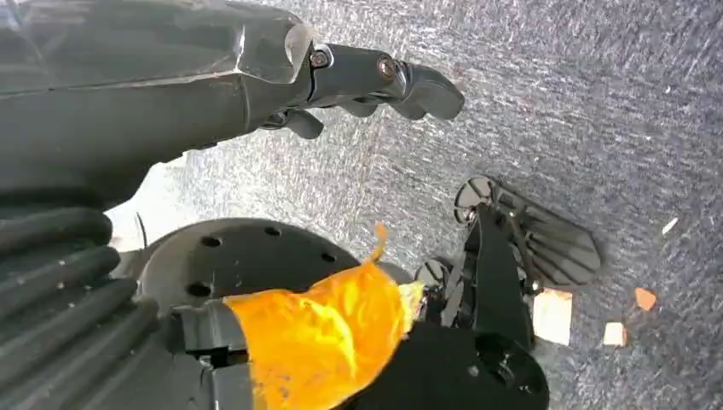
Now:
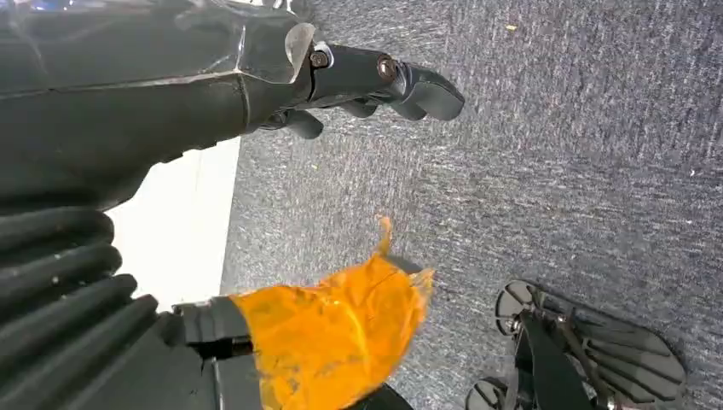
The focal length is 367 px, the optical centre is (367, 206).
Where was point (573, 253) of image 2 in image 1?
[537, 155]
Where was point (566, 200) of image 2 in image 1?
[543, 103]
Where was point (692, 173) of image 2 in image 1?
[668, 90]
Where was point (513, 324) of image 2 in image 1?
[469, 214]
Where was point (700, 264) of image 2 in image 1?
[644, 177]
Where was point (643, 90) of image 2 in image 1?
out of view
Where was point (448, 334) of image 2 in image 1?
[408, 218]
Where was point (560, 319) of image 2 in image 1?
[511, 214]
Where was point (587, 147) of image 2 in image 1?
[578, 49]
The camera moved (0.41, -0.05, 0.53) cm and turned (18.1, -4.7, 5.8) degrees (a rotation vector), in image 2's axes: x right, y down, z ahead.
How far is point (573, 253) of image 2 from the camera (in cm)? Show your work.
Same point in image 1: (537, 155)
Lens distortion: small
Corrected for the turn = (537, 155) rotated by (-18.1, 4.7, -5.8) degrees = (575, 253)
Disparity in x = 575 - 573 = 2 px, too small to triangulate
Depth ~ 45.9 cm
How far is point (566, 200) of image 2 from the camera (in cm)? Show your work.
Same point in image 1: (543, 103)
Lens distortion: small
Corrected for the turn = (543, 103) rotated by (-18.1, 4.7, -5.8) degrees = (567, 201)
Disparity in x = 567 - 566 = 1 px, too small to triangulate
Depth ~ 46.5 cm
